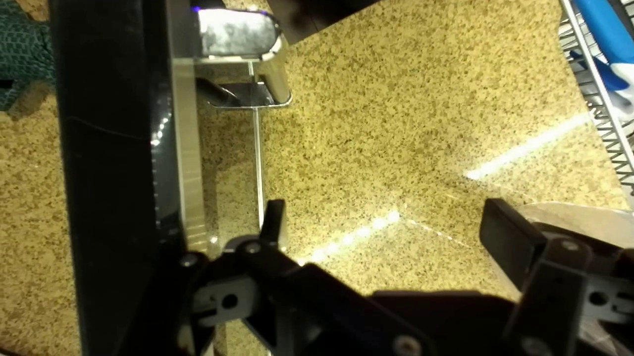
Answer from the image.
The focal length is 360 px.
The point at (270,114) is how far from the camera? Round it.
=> 40 cm
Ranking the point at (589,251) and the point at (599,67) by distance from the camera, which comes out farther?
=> the point at (599,67)
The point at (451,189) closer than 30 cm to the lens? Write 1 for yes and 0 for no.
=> 0
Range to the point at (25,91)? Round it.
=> 39 cm
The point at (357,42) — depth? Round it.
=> 40 cm
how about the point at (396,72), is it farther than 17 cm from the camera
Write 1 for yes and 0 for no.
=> 1
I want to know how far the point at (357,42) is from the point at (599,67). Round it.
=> 27 cm
